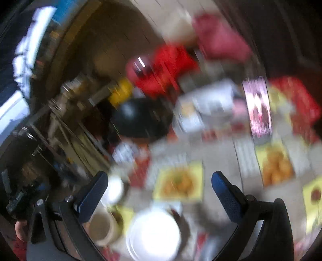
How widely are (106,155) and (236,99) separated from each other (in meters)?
1.243

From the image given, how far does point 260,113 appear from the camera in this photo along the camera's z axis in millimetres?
253

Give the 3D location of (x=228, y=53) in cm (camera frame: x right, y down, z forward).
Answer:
(34.6, -41.7, 44.8)

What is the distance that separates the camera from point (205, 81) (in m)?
0.629

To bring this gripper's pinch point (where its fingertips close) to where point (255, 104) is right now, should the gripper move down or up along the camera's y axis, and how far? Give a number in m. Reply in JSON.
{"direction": "up", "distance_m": 0.124}

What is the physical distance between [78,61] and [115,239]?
1634 millimetres

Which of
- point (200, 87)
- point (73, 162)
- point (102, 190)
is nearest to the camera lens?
point (102, 190)

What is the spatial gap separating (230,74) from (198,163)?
1.713 ft

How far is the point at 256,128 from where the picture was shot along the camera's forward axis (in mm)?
273

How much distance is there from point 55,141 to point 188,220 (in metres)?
2.167

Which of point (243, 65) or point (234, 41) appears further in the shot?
point (243, 65)

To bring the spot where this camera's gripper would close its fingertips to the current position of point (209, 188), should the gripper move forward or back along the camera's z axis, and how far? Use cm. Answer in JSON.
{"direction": "forward", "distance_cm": 15.4}

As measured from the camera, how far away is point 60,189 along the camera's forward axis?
3.014 metres

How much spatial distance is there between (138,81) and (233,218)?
2.836ft

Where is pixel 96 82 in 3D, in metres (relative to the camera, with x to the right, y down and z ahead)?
(-0.592, -0.505, 0.979)

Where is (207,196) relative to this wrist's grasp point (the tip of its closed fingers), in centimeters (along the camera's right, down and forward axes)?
(11.9, 11.5, 14.1)

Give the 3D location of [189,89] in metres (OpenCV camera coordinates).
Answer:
(0.180, -0.281, 0.695)

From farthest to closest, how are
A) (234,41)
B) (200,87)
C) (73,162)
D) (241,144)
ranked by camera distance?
(73,162), (200,87), (234,41), (241,144)

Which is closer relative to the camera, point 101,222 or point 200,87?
point 101,222

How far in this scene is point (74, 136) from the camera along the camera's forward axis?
0.837 meters

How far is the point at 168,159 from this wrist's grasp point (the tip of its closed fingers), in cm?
32.7

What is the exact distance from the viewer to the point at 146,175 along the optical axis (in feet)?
1.484

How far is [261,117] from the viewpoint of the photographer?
0.256 metres

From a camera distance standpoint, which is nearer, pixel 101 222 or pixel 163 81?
pixel 101 222

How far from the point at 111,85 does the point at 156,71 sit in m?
0.559

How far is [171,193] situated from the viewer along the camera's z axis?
0.339 meters

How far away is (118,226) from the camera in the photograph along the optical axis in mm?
326
